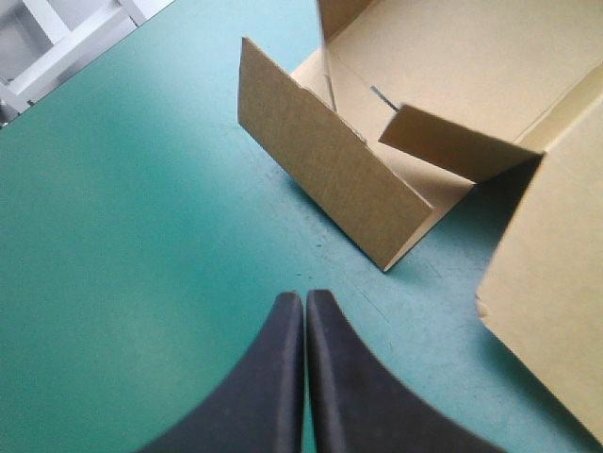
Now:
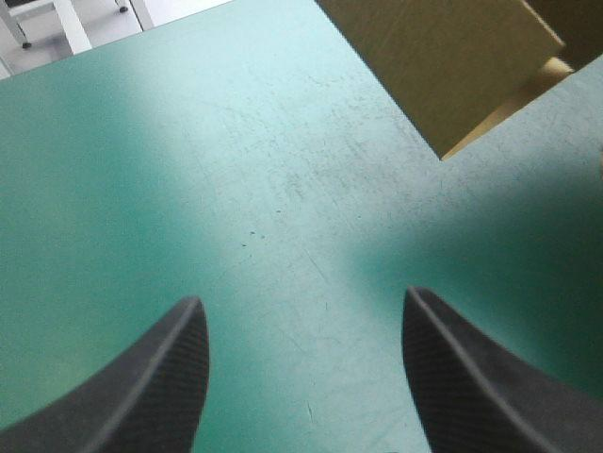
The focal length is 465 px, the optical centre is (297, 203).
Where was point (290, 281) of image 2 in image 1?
hidden
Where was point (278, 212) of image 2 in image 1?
[319, 248]
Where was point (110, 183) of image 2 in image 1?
[146, 240]
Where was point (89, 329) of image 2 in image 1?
[174, 406]
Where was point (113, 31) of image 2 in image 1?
out of view
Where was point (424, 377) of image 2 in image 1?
on the gripper
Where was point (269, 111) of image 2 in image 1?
hidden
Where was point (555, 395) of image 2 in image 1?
on the gripper
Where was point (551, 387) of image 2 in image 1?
on the gripper
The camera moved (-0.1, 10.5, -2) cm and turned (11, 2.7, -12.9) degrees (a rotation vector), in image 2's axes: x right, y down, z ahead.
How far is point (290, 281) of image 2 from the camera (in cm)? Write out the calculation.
Match in image 1: hidden, so can't triangulate
Depth ≈ 35.3 cm
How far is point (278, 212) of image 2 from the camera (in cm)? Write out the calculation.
Match in image 1: (319, 248)
Lens distortion: small
Without the rotation = (319, 248) rotated by (-11, -2.7, 12.9) degrees = (276, 342)
Shift in y = 342 − 212 = 130 px
Pixels from centre = 342 − 203 = 139 px
Depth = (focal length × move down − pixels from centre × move ahead) / shift = (465 × 10.5 − 139 × (-2)) / 130 = (4882.5 − (-278)) / 130 = 5160.5 / 130 = 39.7 cm
